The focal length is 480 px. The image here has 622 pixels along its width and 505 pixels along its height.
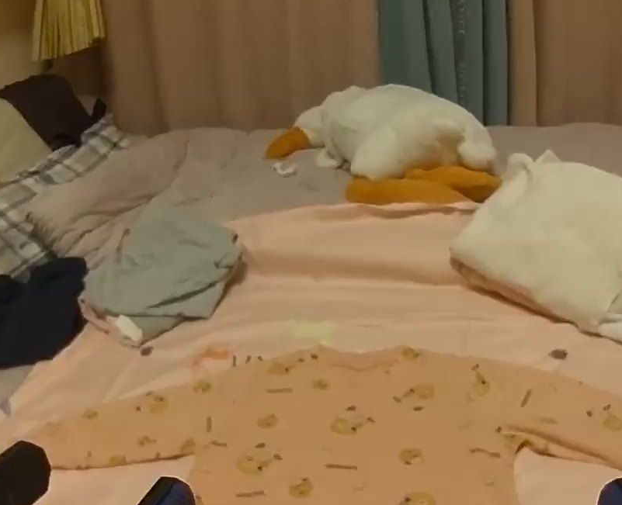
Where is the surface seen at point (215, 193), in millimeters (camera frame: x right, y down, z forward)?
(-240, -151, 1183)

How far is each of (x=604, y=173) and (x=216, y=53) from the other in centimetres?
130.9

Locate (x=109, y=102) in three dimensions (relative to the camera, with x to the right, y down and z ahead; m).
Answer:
(-0.793, -0.606, 1.697)

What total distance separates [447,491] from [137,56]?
1.723 m

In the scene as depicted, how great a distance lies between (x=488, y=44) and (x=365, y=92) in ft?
1.464

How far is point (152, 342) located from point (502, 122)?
45.52 inches

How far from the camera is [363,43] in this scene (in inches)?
55.04

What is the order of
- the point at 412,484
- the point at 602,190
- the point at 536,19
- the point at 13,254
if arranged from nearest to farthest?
the point at 412,484 → the point at 602,190 → the point at 13,254 → the point at 536,19

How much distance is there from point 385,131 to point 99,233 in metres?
0.668

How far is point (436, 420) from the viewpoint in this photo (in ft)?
1.627

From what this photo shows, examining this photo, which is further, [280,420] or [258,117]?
[258,117]

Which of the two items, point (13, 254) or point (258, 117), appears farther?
point (258, 117)

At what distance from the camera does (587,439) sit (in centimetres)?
41.8

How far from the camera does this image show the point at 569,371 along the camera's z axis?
519 mm

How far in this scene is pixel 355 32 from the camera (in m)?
1.388

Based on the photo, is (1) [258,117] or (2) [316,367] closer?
(2) [316,367]

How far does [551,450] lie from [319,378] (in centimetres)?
30.0

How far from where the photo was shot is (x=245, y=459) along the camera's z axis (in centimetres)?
49.4

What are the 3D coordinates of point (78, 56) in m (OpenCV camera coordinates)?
(-0.911, -0.782, 1.590)

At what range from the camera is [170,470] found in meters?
0.500

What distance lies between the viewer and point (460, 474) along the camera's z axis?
421mm

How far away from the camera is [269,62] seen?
150.1 cm

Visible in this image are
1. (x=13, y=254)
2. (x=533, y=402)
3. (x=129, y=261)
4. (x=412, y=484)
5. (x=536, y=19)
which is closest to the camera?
(x=412, y=484)
